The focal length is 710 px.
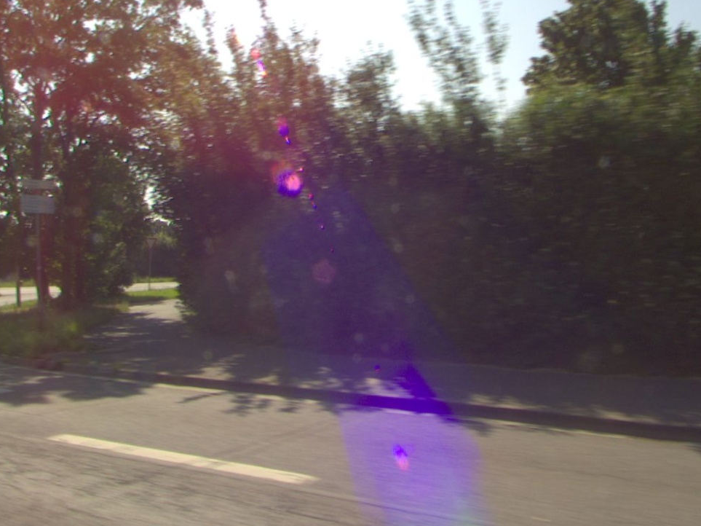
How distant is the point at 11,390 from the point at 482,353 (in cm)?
677

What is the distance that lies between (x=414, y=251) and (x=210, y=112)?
520 cm

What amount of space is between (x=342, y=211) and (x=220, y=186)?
290 cm

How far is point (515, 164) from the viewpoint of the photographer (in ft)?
34.2

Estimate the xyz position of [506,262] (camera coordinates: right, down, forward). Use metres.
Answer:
(2.25, 0.00, 10.42)

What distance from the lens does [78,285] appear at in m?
25.0

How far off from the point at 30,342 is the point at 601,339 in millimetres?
10321

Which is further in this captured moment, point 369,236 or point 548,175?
point 369,236

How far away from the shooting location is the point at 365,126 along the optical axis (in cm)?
1172

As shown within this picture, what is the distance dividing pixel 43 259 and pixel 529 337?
54.2 ft

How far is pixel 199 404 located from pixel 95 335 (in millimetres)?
8315

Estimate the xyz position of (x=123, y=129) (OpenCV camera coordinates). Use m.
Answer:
(-6.96, -3.92, 21.75)

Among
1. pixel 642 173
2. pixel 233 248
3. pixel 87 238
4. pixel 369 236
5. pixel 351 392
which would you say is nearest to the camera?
pixel 351 392

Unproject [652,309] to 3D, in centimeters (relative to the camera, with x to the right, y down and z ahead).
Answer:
(394, 59, 941)

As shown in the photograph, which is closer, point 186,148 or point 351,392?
point 351,392

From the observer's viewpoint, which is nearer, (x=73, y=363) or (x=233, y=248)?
(x=73, y=363)

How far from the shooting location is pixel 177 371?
10718 millimetres

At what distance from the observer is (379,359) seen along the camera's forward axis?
1123 centimetres

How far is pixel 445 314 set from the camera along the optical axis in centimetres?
1092

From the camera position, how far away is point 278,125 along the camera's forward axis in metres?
14.9

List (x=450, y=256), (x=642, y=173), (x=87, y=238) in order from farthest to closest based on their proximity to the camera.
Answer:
(x=87, y=238) → (x=450, y=256) → (x=642, y=173)

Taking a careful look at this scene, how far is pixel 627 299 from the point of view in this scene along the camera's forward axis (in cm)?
973

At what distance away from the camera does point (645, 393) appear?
336 inches
